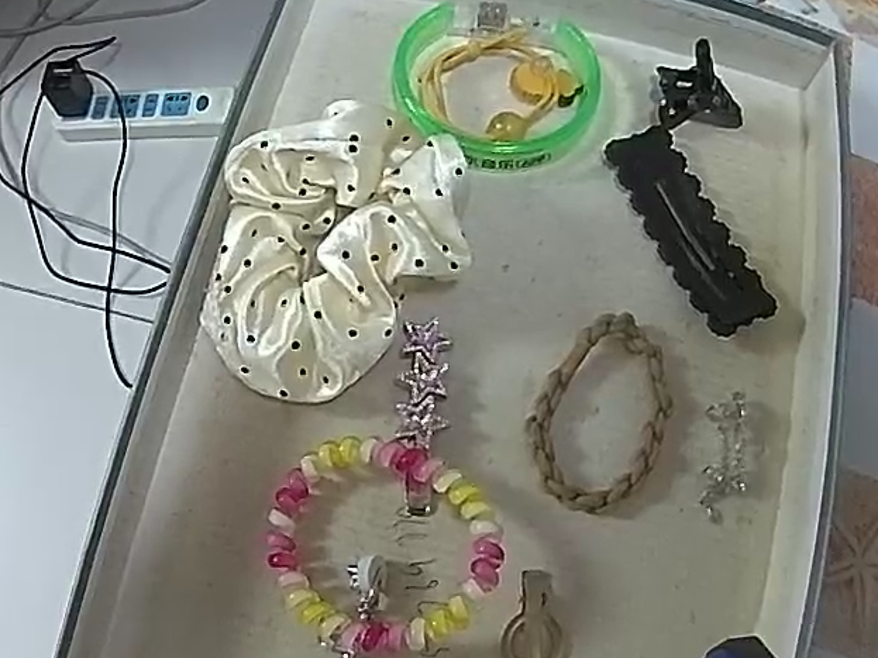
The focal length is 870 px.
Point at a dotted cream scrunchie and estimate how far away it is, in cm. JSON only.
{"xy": [344, 202], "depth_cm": 27.6}
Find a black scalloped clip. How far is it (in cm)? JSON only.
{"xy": [658, 182], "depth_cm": 29.1}
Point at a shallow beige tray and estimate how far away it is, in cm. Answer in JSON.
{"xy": [181, 647], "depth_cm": 27.1}
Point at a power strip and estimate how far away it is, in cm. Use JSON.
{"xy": [157, 113], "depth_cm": 98.5}
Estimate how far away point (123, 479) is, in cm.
26.1
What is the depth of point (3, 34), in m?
1.081
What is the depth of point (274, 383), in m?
0.276
